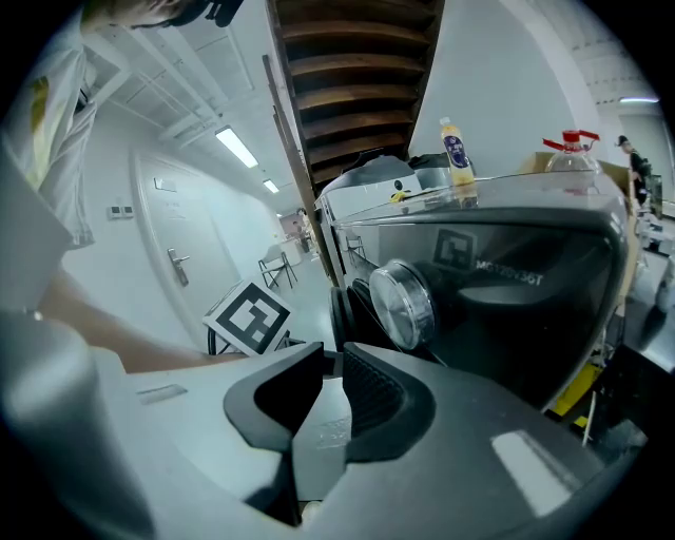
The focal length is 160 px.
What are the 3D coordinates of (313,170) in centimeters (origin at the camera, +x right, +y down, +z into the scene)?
(-23.4, -101.7, 150.2)

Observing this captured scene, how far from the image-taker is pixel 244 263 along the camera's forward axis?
7.220 feet

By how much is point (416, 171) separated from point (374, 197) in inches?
21.26

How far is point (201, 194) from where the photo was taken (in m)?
1.57

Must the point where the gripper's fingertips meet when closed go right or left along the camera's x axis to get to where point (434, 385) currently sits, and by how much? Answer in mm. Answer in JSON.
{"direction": "right", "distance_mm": 48}

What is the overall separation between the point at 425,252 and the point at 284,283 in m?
3.05

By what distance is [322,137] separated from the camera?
115.7 cm

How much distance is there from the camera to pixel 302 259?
3.84 meters

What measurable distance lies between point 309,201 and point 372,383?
1832 millimetres

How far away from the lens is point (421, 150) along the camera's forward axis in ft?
4.28

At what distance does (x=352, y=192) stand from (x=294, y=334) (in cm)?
128.2

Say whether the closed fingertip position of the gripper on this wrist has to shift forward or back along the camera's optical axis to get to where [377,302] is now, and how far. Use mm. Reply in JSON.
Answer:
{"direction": "forward", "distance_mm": 27}

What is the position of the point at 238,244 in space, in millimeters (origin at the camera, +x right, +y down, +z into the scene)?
(-1491, -365, 2212)

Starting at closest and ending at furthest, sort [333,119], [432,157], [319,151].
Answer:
1. [432,157]
2. [333,119]
3. [319,151]

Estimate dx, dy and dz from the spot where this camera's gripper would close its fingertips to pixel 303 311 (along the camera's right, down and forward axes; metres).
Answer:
(-0.367, 0.441, 1.641)

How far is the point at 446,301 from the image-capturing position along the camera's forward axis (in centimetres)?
7.3

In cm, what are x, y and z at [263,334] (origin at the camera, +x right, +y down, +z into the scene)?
(-6.5, 5.9, 12.9)

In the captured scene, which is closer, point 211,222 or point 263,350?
point 263,350

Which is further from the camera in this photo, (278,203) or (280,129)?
(278,203)

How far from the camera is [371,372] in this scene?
7.3 cm

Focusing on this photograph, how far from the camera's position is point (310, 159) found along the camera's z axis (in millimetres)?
1327

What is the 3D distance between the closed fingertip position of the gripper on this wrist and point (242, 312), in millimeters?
81

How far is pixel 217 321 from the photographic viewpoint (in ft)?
0.37

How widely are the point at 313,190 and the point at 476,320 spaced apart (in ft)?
6.20

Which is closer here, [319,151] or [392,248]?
[392,248]

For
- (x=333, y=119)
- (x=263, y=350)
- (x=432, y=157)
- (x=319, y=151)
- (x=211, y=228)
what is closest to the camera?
(x=263, y=350)

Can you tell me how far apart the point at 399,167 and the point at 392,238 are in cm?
80.3
